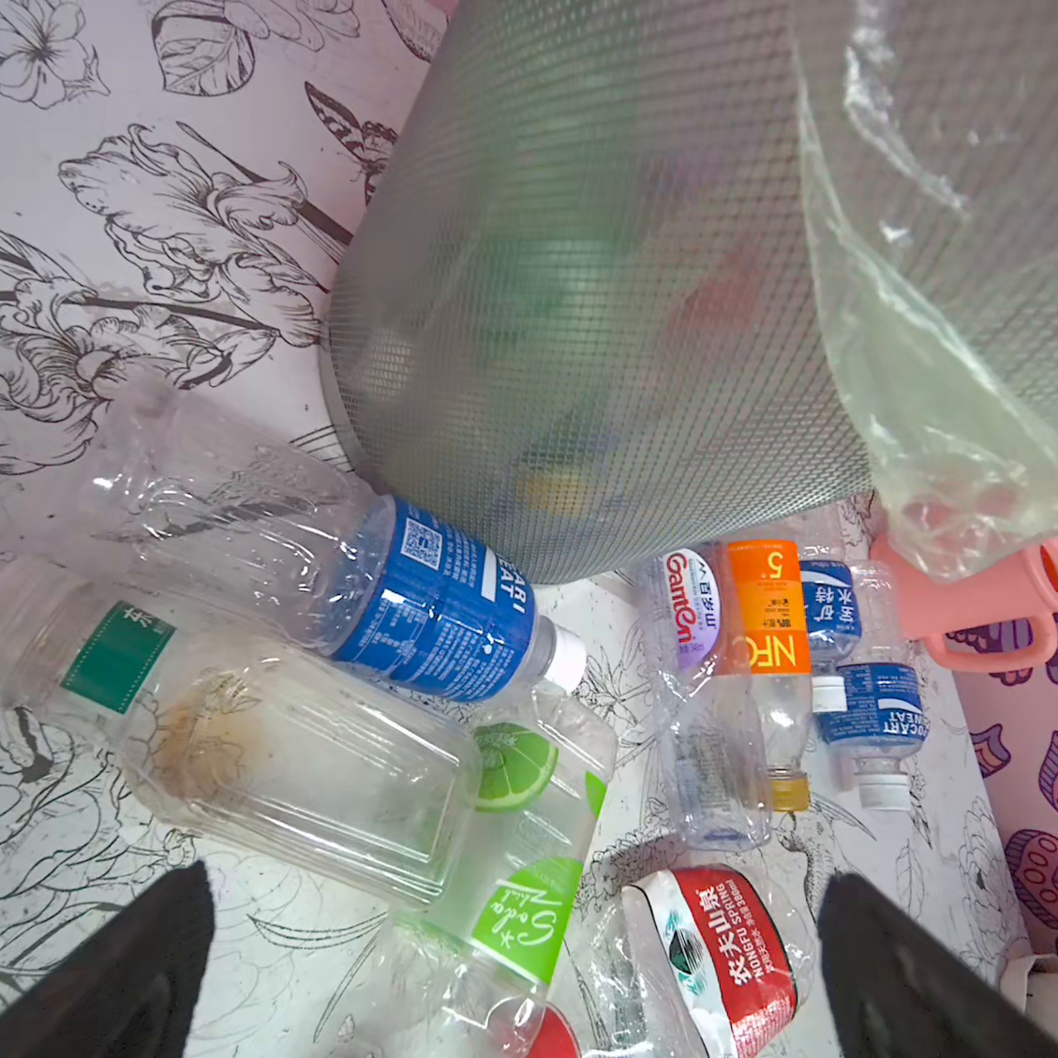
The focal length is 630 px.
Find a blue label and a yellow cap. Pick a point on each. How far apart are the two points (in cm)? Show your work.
Blue label: at (445, 626), depth ≈ 23.9 cm
Yellow cap: at (788, 786), depth ≈ 36.3 cm
Offset in the image plane ≈ 20.9 cm
Depth offset = 36.3 - 23.9 = 12.4 cm
Distance = sqrt(offset in the image plane^2 + depth offset^2) = sqrt(20.9^2 + 12.4^2) = 24.3 cm
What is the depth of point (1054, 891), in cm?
58.9
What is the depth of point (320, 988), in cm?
23.5
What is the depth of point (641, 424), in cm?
19.8
